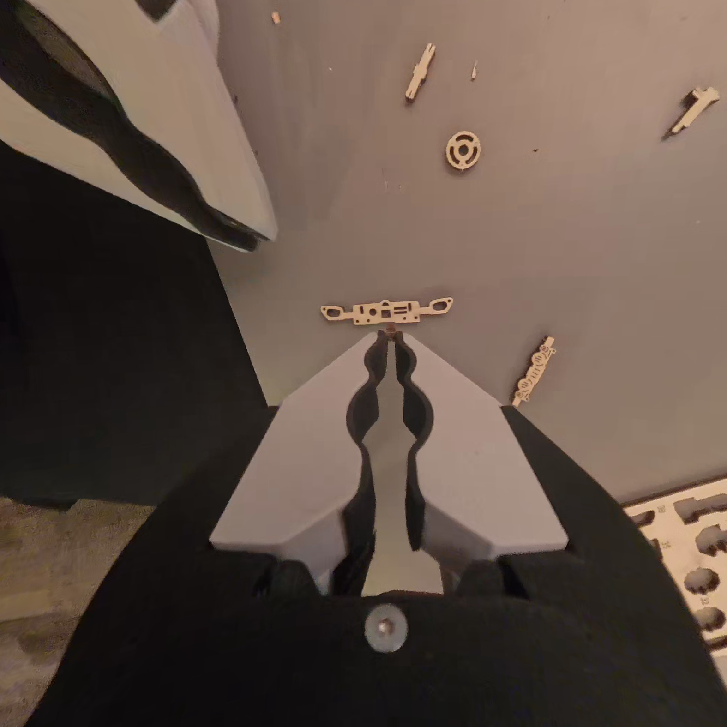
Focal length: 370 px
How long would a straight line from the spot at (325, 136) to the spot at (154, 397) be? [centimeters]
around 16.1 cm

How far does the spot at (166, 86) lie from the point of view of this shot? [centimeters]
around 9.0 cm

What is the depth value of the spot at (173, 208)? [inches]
around 4.6 in

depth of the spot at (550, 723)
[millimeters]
around 39 mm

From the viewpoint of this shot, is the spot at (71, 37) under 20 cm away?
yes

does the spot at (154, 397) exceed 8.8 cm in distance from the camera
yes

